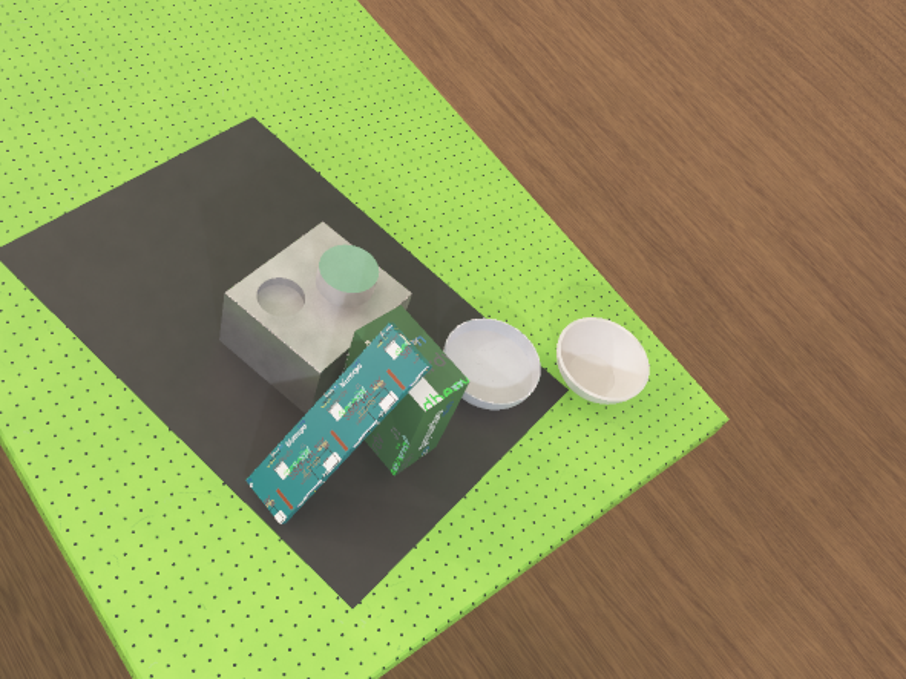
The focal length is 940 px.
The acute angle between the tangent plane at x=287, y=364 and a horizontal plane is 90°.
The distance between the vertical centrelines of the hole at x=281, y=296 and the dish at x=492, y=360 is 18 cm.
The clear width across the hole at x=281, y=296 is 4 cm.
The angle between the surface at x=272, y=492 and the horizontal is 49°.
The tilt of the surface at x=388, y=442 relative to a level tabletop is 90°.
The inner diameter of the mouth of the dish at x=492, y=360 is 8 cm.
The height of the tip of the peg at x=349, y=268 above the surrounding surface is 2 cm.
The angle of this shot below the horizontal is 53°.
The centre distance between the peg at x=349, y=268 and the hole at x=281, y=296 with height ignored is 5 cm.
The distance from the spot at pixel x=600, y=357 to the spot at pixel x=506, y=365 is 9 cm.
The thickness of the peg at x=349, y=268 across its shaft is 5 cm.
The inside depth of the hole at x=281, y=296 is 1 cm.
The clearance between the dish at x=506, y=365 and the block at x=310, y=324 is 4 cm.
